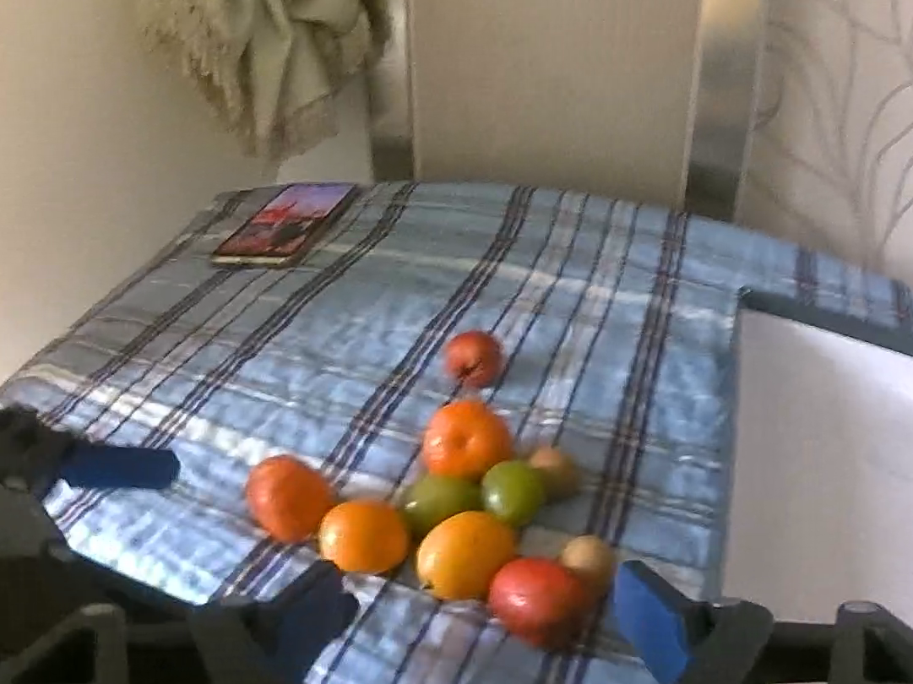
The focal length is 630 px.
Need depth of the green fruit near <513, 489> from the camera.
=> It's roughly 250mm from the lens.
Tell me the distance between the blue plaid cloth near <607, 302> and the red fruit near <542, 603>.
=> The distance is about 259mm.
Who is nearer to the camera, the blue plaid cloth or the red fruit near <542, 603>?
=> The red fruit.
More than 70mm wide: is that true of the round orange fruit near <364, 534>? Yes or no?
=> No
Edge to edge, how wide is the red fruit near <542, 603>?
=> Looks like 34mm.
